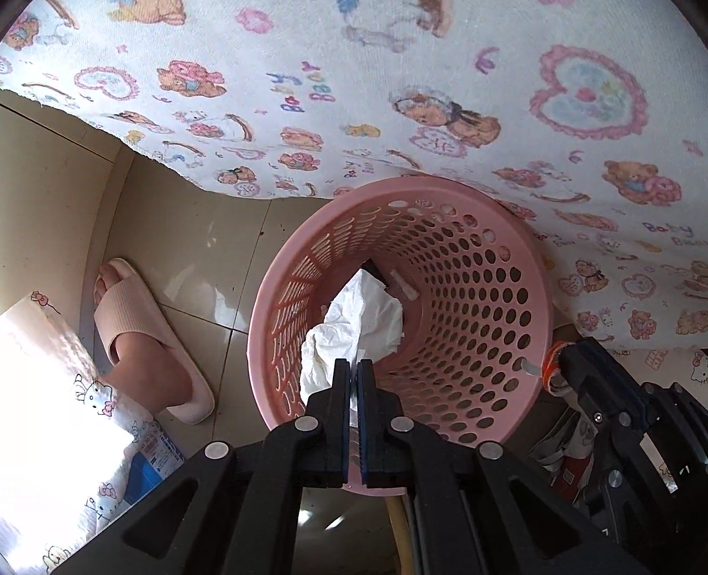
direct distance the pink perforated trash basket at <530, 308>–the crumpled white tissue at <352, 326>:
0.18 m.
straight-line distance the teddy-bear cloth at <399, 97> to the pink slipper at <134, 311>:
0.39 m.
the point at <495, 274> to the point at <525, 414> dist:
0.13 m.
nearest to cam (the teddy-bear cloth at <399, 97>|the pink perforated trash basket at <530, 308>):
The teddy-bear cloth.
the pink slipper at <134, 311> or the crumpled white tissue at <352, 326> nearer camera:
The crumpled white tissue.
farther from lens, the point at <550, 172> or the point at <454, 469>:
The point at <550, 172>.
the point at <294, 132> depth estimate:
0.13 m.
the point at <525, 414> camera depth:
0.20 m.
